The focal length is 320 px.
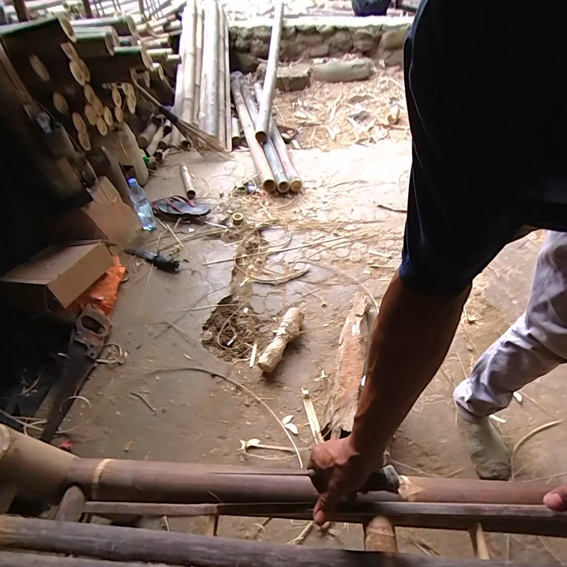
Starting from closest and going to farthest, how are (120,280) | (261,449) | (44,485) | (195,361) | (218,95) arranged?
(44,485)
(261,449)
(195,361)
(120,280)
(218,95)

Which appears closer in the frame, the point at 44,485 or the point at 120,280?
the point at 44,485

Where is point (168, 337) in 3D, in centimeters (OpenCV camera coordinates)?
(-40.4, 19.2, 111.0)

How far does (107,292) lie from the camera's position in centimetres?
116.7

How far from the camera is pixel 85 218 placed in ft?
4.28

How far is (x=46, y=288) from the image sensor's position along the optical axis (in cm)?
99.2

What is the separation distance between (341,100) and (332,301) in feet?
6.60

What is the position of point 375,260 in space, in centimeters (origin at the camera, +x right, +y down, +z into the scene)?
(39.5, -9.6, 137.6)

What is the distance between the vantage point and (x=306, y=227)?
154.3 centimetres

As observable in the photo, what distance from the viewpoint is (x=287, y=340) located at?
108.0 centimetres

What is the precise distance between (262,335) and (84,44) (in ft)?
3.84

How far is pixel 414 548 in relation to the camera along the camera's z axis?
28.47 inches

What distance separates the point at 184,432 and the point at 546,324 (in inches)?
35.98

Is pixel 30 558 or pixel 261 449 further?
pixel 261 449

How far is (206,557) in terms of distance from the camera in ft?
1.28

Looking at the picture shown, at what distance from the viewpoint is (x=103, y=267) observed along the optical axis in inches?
46.10

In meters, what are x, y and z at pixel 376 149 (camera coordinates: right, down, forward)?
(0.596, -0.855, 2.080)

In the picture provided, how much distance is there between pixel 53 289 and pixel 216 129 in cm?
148.1

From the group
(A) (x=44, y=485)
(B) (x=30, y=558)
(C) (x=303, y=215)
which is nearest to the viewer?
(B) (x=30, y=558)

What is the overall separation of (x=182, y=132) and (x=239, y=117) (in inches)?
24.91

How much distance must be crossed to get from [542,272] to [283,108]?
7.614 feet

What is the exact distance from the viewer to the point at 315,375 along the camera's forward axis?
1027 millimetres

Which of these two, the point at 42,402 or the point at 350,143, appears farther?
the point at 350,143
